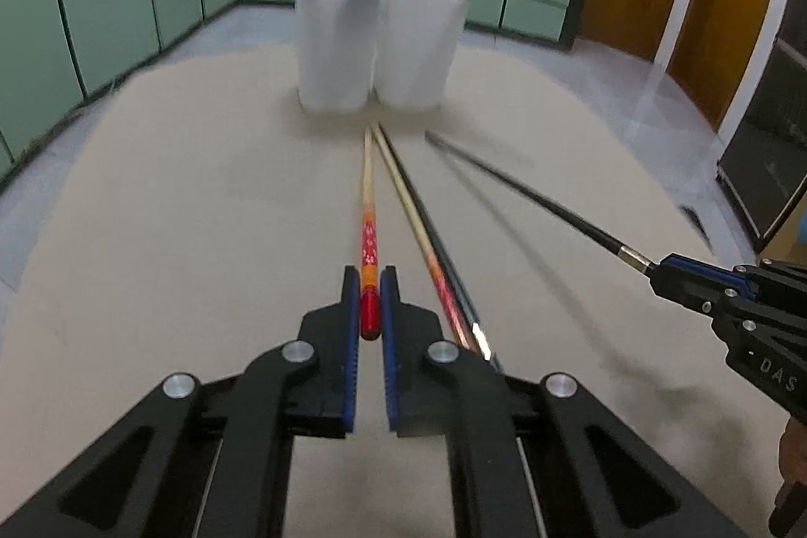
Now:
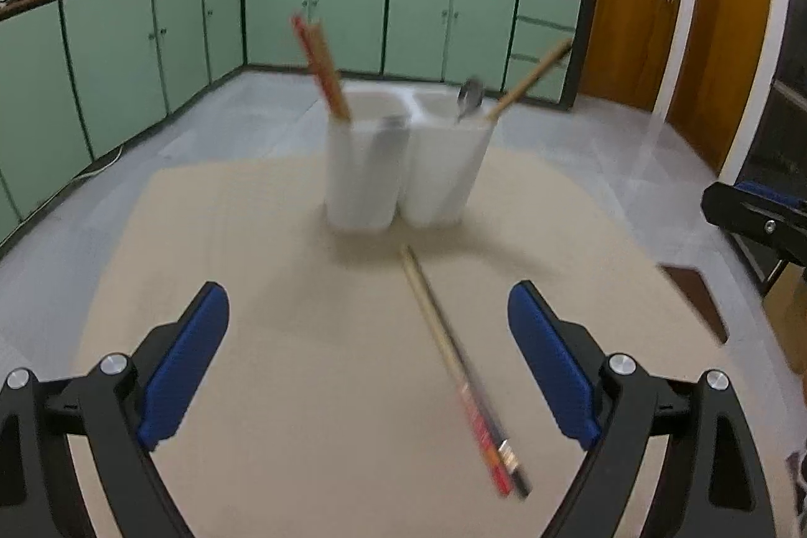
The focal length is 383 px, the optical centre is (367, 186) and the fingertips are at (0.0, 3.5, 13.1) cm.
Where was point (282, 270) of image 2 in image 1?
[248, 144]
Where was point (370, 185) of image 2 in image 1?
[341, 57]
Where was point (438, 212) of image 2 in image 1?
[412, 90]
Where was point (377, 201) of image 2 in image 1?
[349, 77]
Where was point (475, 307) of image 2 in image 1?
[446, 183]
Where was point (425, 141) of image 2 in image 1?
[396, 12]
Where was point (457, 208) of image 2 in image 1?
[433, 91]
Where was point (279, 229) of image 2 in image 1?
[250, 110]
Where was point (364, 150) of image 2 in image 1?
[333, 17]
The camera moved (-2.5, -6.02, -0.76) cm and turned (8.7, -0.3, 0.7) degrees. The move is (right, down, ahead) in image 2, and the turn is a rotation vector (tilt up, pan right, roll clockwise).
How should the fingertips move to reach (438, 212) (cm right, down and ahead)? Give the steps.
Same point in image 1: (412, 90)
Lens distortion: small
With the camera's turn undone = (412, 90) rotated by (-8.7, 0.3, -0.7) degrees = (412, 149)
Parallax in y = 149 - 212 = -63 px
Pixels from centre = 149 - 186 = -37 px
Depth = (focal length * move down - pixels from centre * move ahead) / parallax = (383 * (-6.02) - (-37) * (-0.76)) / (-63) = (-2305.66 - 28.12) / (-63) = -2333.78 / (-63) = 37.0 cm
Right of the camera = (x - centre x) * depth / focal length = (438 - 367) * 37.0 / 383 = 6.9 cm
Down from the camera = (y - centre y) * depth / focal length = (212 - 186) * 37.0 / 383 = 2.5 cm
From the fingertips = (right, down, depth) - fingertips = (6.9, 2.5, 37.0) - (0.0, 3.5, 13.1) = (6.9, -1.0, 23.9) cm
Between the fingers? no
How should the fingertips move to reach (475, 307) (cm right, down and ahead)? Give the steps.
Same point in image 1: (446, 183)
Lens distortion: too large to triangulate
Depth ≈ 29.8 cm
Right of the camera ≈ 8.9 cm
Down from the camera ≈ 10.0 cm
From the fingertips = (right, down, depth) - fingertips = (8.9, 10.0, 29.8) - (0.0, 3.5, 13.1) = (8.9, 6.5, 16.7) cm
Between the fingers? no
